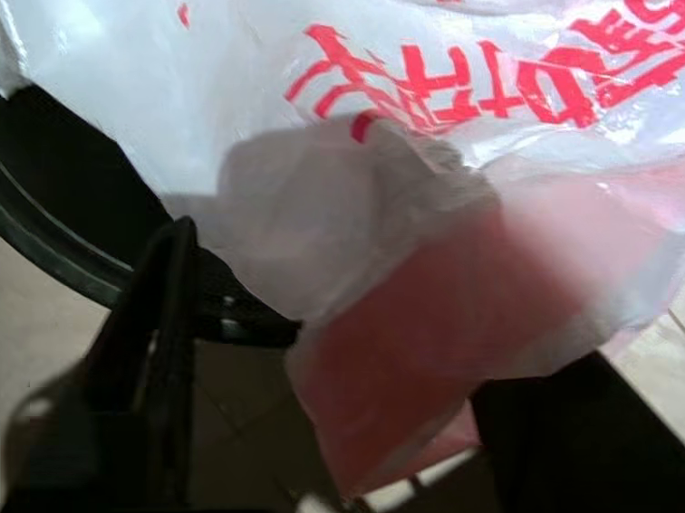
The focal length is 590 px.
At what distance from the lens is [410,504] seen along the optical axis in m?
0.457

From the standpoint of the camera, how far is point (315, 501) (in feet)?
1.494

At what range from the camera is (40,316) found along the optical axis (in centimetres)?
43.8

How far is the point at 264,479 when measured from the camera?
1.479 feet

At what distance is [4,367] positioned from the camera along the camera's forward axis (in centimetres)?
44.1

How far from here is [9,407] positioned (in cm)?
44.5

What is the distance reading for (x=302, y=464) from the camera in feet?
1.478

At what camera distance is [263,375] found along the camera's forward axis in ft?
1.456
